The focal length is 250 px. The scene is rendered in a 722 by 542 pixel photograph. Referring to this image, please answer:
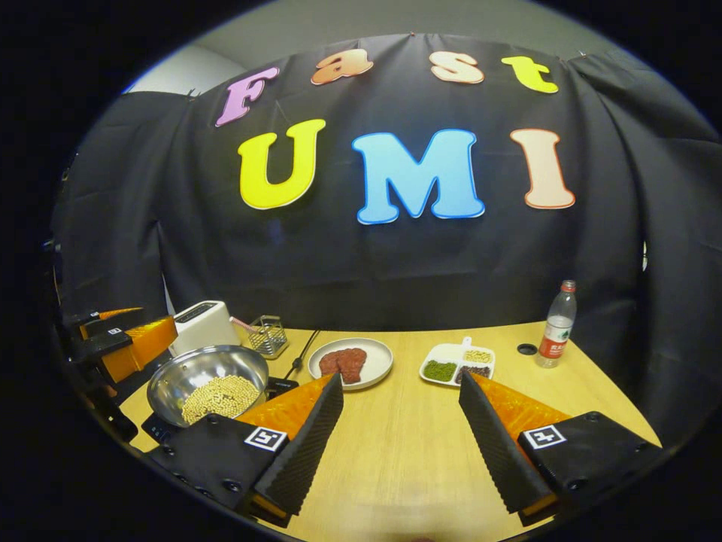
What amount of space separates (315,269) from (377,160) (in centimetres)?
41.0

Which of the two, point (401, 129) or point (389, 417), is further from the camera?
point (401, 129)

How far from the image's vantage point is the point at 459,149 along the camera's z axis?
0.56 metres

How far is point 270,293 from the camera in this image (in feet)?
2.63

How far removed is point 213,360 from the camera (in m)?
0.40

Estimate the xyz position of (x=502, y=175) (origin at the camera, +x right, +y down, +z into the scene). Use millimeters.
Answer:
(387, -318, 550)

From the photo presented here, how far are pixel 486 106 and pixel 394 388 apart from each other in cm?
92.6

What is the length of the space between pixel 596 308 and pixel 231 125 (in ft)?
5.25

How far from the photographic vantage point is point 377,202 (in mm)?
648

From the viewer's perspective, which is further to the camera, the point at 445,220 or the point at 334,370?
the point at 445,220

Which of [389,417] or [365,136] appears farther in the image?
[365,136]

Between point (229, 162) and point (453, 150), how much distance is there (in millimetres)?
792

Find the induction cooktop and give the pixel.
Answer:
(157,429)

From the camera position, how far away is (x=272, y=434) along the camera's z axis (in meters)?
0.07

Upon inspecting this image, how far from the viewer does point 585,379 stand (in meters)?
0.29

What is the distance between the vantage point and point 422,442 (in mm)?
291

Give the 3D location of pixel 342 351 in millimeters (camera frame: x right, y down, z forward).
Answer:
(-50, 221, 558)

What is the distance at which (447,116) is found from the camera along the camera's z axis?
0.55 meters
